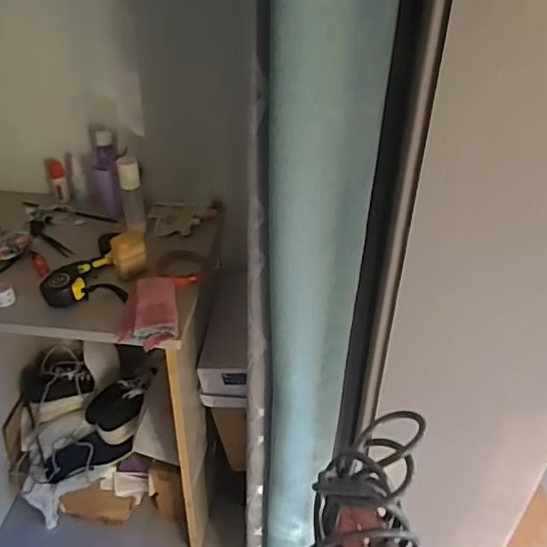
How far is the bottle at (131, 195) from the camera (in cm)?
113.7
